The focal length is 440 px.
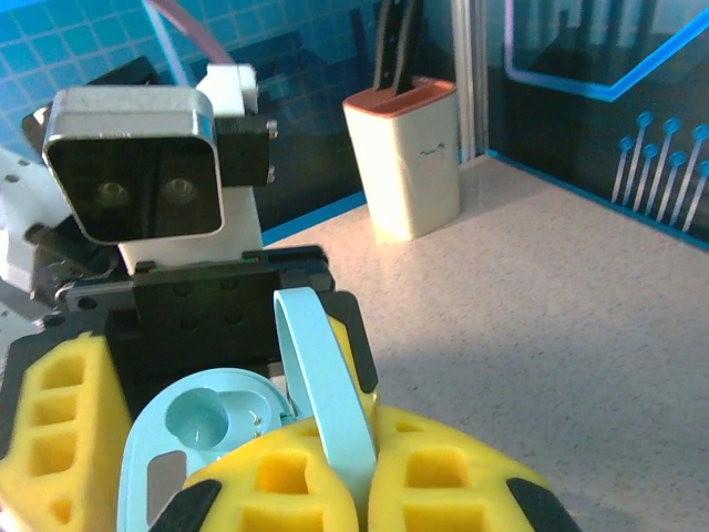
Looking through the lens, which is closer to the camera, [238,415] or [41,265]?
[238,415]

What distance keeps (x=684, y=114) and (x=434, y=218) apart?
337mm

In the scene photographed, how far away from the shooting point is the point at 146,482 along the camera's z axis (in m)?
0.099

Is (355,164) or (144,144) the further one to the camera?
(355,164)

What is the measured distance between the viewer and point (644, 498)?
1.116ft

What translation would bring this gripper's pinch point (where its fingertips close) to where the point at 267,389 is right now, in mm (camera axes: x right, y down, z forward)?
(-26, -2, 27)

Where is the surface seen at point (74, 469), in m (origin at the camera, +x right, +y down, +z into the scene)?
(-0.068, 0.048, 0.104)

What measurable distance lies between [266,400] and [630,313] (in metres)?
0.496

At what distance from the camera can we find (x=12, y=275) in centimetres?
25.2

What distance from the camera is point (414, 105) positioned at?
563 mm

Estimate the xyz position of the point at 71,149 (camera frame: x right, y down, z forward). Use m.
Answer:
(-0.071, -0.030, 0.107)

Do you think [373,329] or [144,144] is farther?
[373,329]

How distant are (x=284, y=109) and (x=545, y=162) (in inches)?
18.28

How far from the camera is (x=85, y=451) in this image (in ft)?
0.351

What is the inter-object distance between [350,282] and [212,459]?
52.6 cm

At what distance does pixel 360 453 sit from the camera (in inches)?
2.74

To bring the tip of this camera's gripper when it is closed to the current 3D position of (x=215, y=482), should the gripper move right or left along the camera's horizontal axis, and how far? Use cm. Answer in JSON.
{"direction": "left", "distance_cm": 2.2}

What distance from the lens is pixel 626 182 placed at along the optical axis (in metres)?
0.634

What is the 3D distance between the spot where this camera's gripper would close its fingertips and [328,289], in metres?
0.077

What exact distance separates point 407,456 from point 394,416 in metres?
0.014

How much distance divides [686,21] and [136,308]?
636 millimetres

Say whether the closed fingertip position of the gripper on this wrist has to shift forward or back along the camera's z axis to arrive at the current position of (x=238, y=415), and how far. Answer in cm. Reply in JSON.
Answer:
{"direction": "forward", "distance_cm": 2.1}

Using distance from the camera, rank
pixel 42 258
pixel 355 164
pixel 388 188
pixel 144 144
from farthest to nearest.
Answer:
pixel 355 164, pixel 388 188, pixel 42 258, pixel 144 144

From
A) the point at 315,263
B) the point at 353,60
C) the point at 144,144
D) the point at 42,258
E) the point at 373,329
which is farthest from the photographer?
the point at 353,60

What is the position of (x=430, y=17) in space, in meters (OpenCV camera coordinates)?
(0.130, -0.444, 0.754)

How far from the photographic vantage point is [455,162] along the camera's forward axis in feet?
2.109

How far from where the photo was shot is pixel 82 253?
9.42 inches
